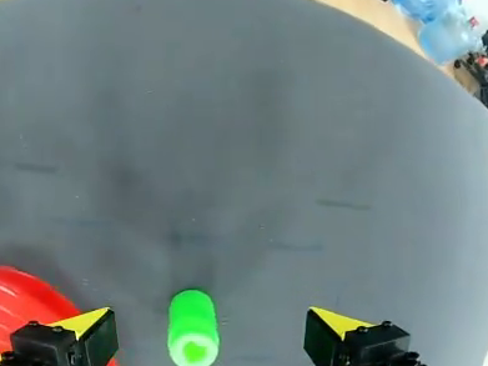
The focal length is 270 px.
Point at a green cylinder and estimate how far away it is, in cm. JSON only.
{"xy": [191, 329], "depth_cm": 11.5}
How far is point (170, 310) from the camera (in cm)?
14.9
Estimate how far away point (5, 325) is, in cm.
12.4
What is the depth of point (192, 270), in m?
0.160
